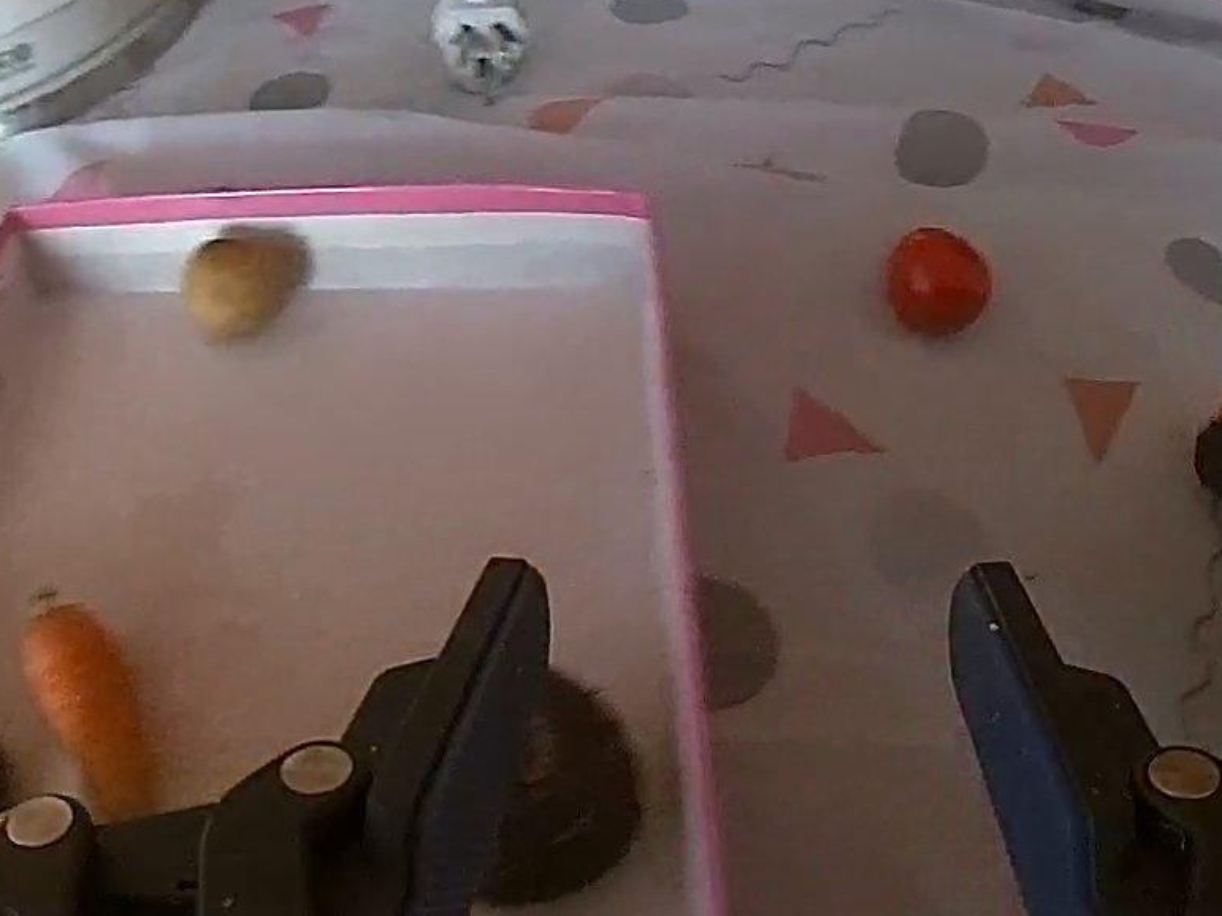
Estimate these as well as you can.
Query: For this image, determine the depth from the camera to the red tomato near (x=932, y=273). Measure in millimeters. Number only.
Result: 255
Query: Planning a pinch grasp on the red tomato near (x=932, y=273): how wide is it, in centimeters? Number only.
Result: 3.0
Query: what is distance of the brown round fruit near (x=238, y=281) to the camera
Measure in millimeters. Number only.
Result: 217
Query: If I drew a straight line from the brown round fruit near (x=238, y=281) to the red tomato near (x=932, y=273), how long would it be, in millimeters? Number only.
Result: 178
